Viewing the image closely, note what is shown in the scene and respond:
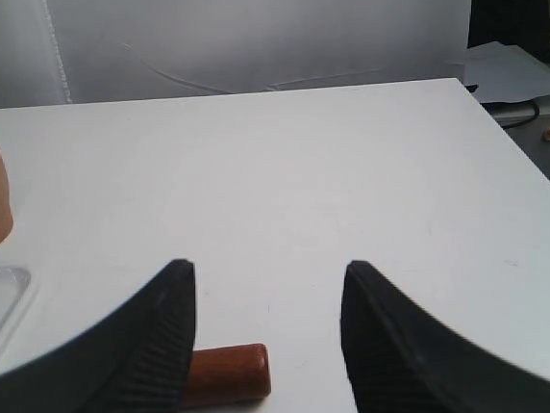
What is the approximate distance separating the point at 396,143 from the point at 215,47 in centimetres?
36.6

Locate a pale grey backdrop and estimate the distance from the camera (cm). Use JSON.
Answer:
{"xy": [244, 32], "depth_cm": 74.5}

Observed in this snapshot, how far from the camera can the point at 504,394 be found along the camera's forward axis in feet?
0.204

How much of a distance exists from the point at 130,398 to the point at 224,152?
50.4cm

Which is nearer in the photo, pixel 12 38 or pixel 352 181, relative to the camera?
pixel 352 181

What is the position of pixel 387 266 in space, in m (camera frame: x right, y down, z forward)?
(0.091, 0.048, 0.391)

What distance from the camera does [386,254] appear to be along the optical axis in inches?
15.79

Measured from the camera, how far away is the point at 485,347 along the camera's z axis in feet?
1.064

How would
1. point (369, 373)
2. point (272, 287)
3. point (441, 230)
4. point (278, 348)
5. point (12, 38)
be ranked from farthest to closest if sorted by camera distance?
1. point (12, 38)
2. point (441, 230)
3. point (272, 287)
4. point (278, 348)
5. point (369, 373)

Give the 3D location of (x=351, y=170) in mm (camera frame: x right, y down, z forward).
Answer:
(82, -38, 512)

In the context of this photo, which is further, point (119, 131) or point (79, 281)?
point (119, 131)

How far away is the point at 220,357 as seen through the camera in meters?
0.298

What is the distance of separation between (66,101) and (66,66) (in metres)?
0.060

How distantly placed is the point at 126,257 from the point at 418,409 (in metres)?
0.377

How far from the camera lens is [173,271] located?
4.23 inches

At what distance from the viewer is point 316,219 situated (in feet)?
1.463

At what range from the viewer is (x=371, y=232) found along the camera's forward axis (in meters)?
0.426

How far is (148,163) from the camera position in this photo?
55.0 centimetres
